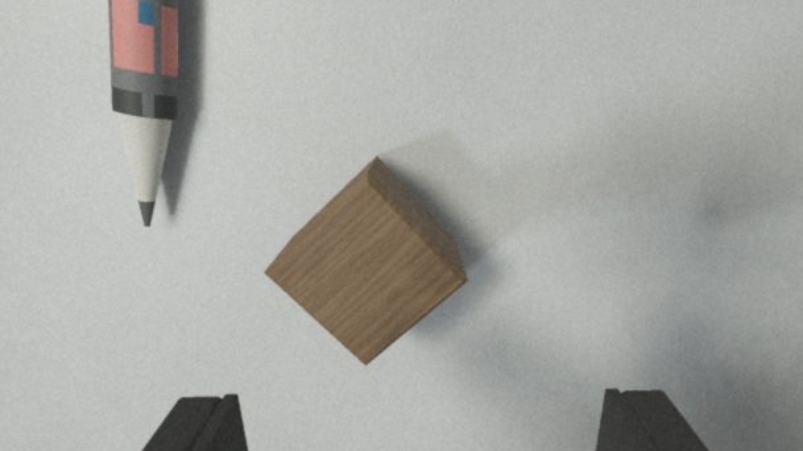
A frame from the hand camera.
The left/right displacement of the marker relative to the tool tip is 0.08 m left.
For the fingers to line up with pixel (x=111, y=174), the hand should shift 0.11 m left.
In the wrist camera view, aligning the jaws with pixel (x=455, y=161) takes a move of 0.01 m right and 0.03 m up.
The camera is separated from the marker by 0.15 m.
The three-part move needed to put the fingertips on the cube is 0.01 m left, 0.01 m up and 0.06 m forward.
